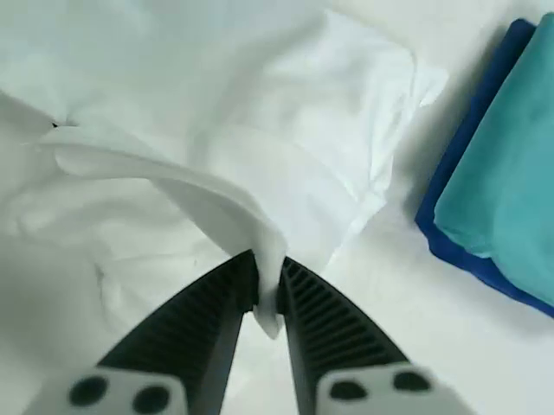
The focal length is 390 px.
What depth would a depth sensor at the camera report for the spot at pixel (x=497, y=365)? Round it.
10in

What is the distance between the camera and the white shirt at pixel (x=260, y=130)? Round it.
8in

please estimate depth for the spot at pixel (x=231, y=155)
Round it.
8in

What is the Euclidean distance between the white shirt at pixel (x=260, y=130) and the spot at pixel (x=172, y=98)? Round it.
2in

